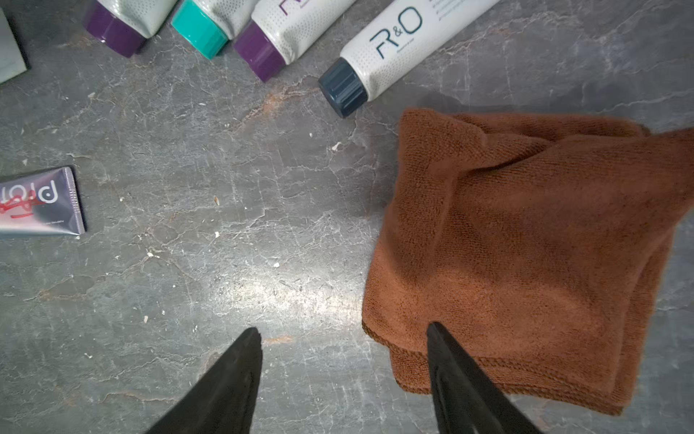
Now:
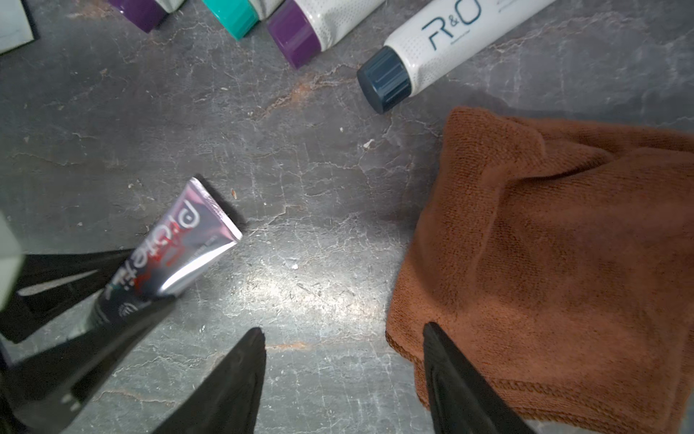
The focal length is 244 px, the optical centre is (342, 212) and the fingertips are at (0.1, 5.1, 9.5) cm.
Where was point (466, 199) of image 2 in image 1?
[416, 192]
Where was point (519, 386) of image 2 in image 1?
[482, 362]
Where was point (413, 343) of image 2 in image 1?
[383, 328]
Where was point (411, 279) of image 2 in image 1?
[379, 269]
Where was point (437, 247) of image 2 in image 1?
[396, 237]
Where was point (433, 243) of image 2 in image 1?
[392, 234]
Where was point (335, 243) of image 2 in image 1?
[312, 241]
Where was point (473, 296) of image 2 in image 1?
[433, 280]
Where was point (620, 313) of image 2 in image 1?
[566, 287]
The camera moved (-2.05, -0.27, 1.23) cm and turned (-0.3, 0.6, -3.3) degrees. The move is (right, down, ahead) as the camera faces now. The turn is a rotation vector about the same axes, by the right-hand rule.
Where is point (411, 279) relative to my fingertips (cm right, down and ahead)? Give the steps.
In image 1: (379, 269)
Lens distortion: small
With the camera's turn undone = (379, 269) rotated by (0.3, -0.6, 3.3) degrees = (373, 270)
Shift in x = 373 - 411 = -38 px
Pixels from centre = 373 - 342 = 31 px
Depth = (focal length * move right - pixels from centre * move ahead) / shift = (244 * (-2.05) - 31 * 1.23) / (-38) = (-500.2 - 38.13) / (-38) = -538.33 / (-38) = 14.2 cm
Right of the camera: about 4.1 cm
Down from the camera: about 3.7 cm
From the fingertips = (right, down, depth) - fingertips = (4.1, 3.7, 14.2) - (0.1, 5.1, 9.5) = (4.0, -1.4, 4.7) cm
Between the fingers? no
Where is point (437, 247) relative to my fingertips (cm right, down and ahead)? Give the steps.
In image 1: (396, 237)
Lens distortion: small
With the camera's turn undone = (396, 237) rotated by (0.3, -0.6, 3.3) degrees = (392, 239)
Shift in x = 392 - 437 = -45 px
Pixels from centre = 392 - 342 = 50 px
Depth = (focal length * move right - pixels from centre * move ahead) / shift = (244 * (-2.05) - 50 * 1.23) / (-45) = (-500.2 - 61.5) / (-45) = -561.7 / (-45) = 12.5 cm
Right of the camera = (x - centre x) * depth / focal length = (437 - 342) * 12.5 / 244 = 4.9 cm
Down from the camera = (y - centre y) * depth / focal length = (247 - 212) * 12.5 / 244 = 1.8 cm
From the fingertips = (right, down, depth) - fingertips = (4.9, 1.8, 12.5) - (0.1, 5.1, 9.5) = (4.8, -3.3, 3.0) cm
Between the fingers? no
